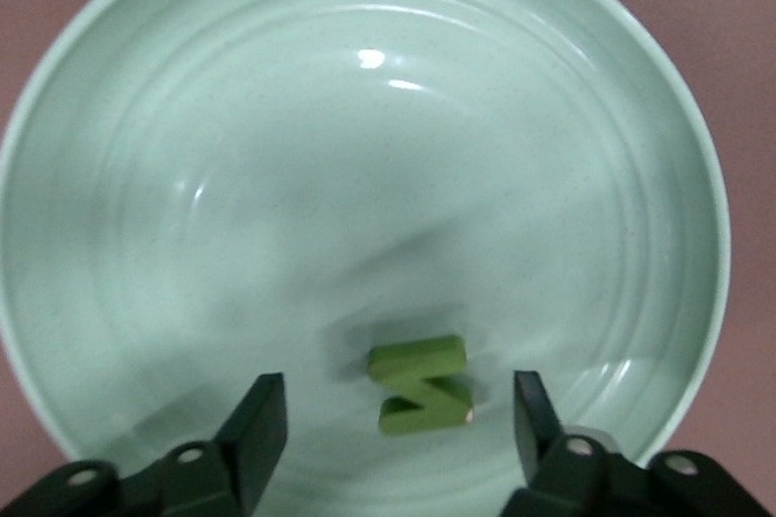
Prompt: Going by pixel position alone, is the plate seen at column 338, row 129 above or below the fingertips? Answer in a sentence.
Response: In the picture, the plate seen at column 338, row 129 is above the fingertips.

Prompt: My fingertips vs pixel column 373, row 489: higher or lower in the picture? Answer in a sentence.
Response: In the picture, the fingertips appear higher than pixel column 373, row 489.

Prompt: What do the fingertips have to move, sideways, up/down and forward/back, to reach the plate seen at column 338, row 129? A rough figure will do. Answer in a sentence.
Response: That's 2 centimetres left, 8 centimetres up and 0 centimetres back.

